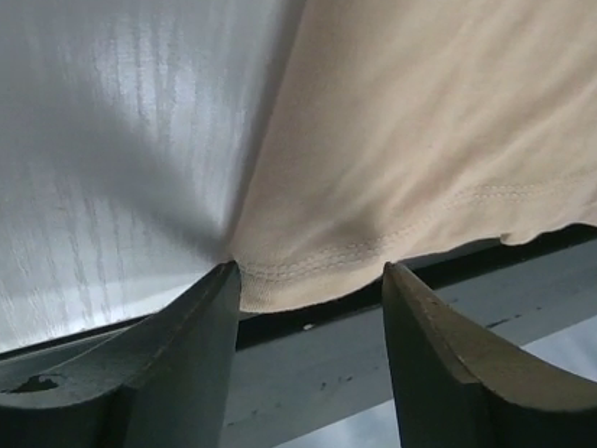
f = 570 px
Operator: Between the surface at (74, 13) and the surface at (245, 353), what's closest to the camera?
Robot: The surface at (74, 13).
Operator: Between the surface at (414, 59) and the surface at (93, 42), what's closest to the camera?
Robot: The surface at (93, 42).
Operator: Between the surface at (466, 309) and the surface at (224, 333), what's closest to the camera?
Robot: The surface at (224, 333).
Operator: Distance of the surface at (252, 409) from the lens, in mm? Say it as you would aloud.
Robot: Two hundred forty-six millimetres.
